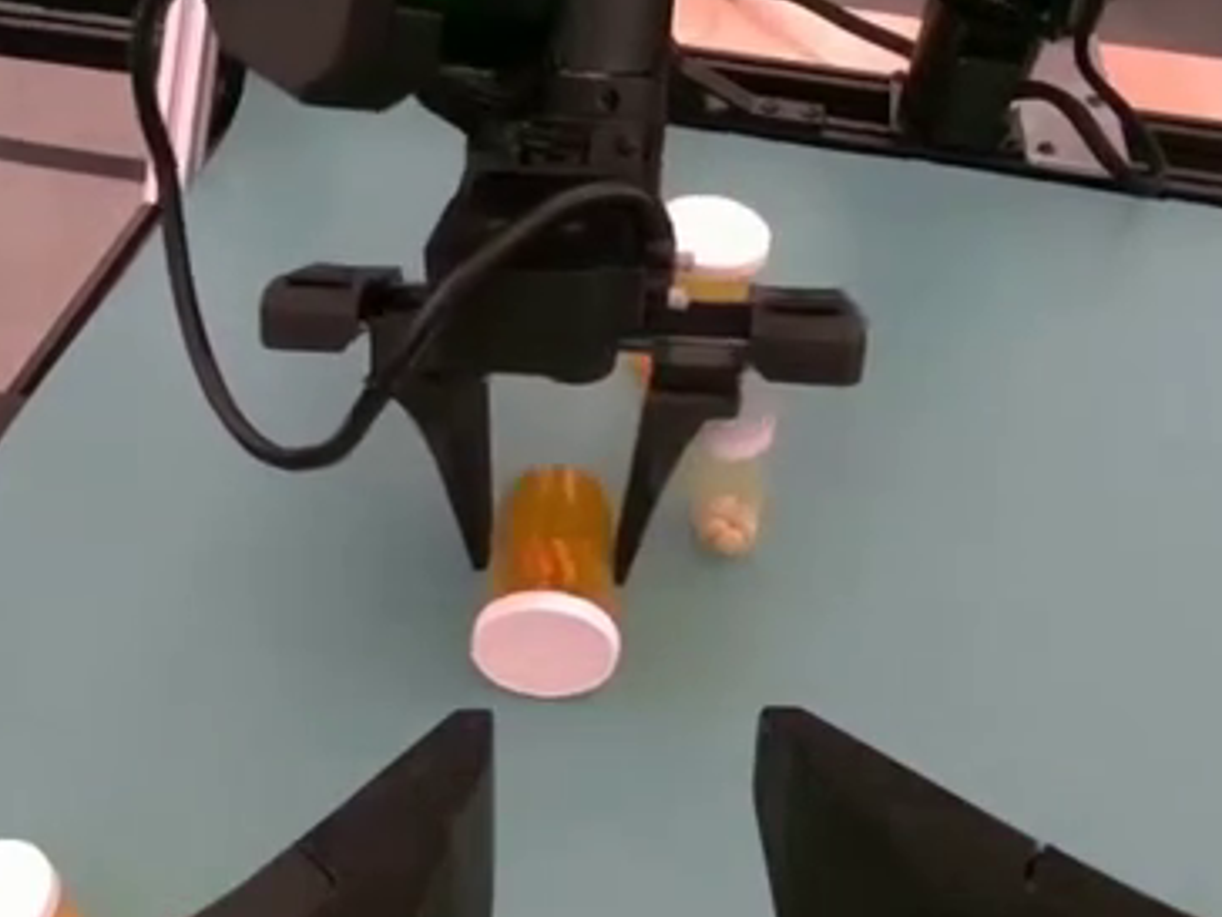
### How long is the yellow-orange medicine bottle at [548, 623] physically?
Approximately 7.6 centimetres.

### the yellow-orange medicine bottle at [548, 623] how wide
Approximately 3.7 centimetres.

